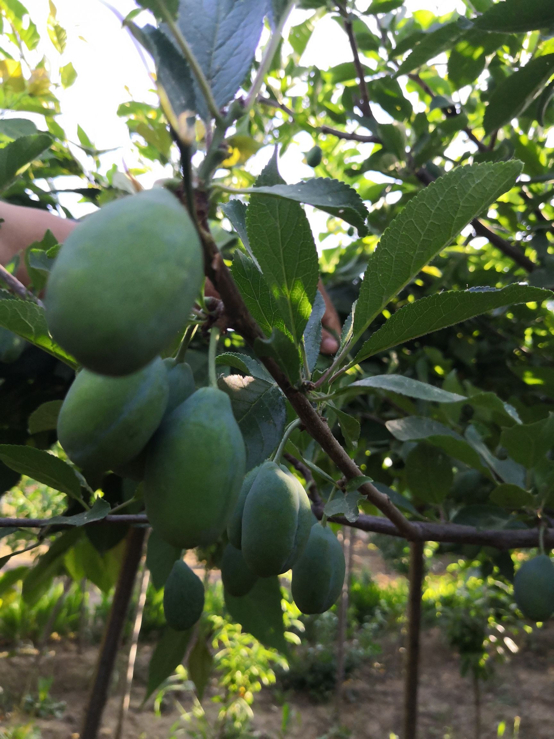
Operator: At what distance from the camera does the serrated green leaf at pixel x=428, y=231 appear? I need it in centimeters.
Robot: About 28 centimeters.
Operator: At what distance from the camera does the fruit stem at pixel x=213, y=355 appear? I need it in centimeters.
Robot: About 24 centimeters.
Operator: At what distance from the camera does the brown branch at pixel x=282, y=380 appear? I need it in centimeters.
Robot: About 27 centimeters.
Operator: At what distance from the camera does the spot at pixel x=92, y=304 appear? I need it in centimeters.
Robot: About 19 centimeters.
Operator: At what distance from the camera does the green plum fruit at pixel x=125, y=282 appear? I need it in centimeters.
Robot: About 19 centimeters.
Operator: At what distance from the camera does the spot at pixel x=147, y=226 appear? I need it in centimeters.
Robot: About 20 centimeters.
